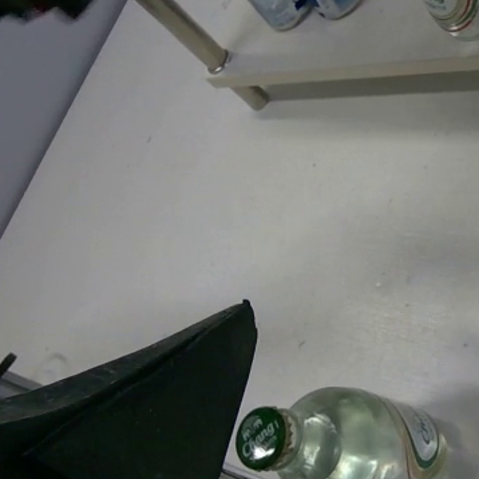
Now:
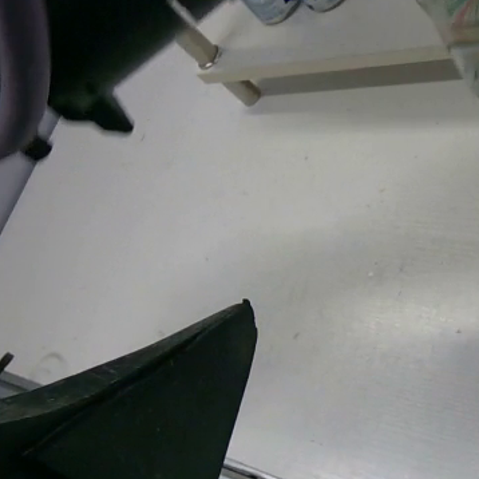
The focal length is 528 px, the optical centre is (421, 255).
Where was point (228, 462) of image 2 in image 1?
[231, 468]
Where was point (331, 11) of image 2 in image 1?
[342, 19]
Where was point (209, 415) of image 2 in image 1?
on the gripper
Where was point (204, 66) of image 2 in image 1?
[213, 70]
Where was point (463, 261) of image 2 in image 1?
[471, 274]
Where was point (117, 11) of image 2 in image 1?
moved
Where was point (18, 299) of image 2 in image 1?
[21, 298]
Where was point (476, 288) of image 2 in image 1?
out of view
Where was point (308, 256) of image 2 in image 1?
[315, 264]
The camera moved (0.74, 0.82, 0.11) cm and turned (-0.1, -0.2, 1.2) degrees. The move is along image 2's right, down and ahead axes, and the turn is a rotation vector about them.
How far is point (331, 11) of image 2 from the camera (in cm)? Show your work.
In image 1: (342, 19)
Lens distortion: small
Corrected for the turn = (342, 19) rotated by (0.1, 0.2, -1.2) degrees = (339, 20)
Shift in y = 20 - 11 = 9 px, too small to triangulate
Depth: about 48.1 cm
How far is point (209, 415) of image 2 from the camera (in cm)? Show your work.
In image 1: it moves with the camera, so can't triangulate
Depth: about 12.0 cm
